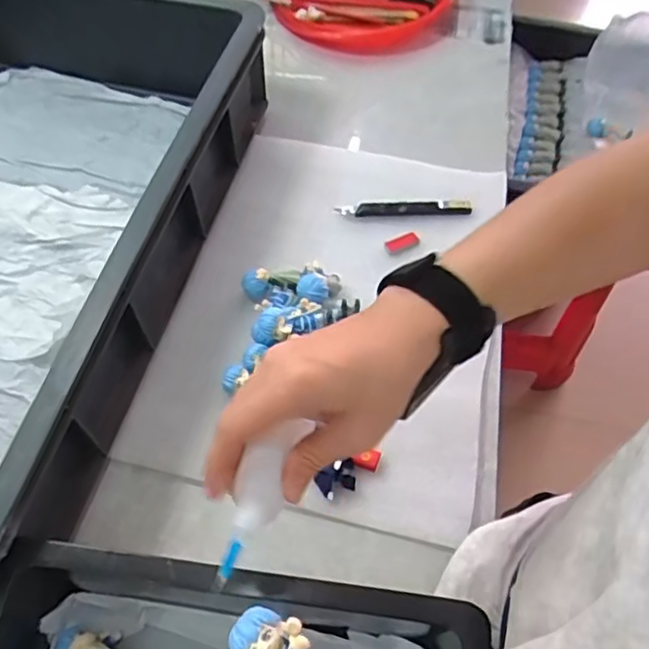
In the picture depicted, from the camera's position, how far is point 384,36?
77.5 cm

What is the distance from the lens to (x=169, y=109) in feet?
2.34

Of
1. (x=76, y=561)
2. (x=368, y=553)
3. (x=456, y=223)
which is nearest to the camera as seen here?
(x=76, y=561)

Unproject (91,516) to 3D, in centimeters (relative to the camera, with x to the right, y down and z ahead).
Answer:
(-19.1, 15.8, 47.9)

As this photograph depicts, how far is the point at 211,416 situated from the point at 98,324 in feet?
0.42

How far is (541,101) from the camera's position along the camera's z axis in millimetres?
1015

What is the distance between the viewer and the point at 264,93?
2.377 ft

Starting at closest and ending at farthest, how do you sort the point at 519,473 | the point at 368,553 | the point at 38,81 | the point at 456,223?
the point at 368,553 → the point at 456,223 → the point at 38,81 → the point at 519,473

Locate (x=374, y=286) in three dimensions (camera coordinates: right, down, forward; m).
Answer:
(0.049, -0.037, 0.603)

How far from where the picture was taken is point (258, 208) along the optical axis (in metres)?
0.63

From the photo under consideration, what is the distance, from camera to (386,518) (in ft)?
1.58

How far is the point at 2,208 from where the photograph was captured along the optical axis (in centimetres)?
62.8

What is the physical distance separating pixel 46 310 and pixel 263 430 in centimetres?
36.7

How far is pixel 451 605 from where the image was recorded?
1.209ft

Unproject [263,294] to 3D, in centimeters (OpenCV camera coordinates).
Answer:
(-5.8, -2.8, 57.1)

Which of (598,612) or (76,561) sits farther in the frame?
(76,561)

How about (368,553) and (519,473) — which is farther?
(519,473)

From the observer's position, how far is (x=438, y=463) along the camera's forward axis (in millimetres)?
504

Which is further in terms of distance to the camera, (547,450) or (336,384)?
(547,450)

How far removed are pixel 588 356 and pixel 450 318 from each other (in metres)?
1.16

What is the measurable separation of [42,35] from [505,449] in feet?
3.56

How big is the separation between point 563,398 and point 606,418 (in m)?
0.09

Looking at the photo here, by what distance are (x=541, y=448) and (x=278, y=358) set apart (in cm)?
112.1
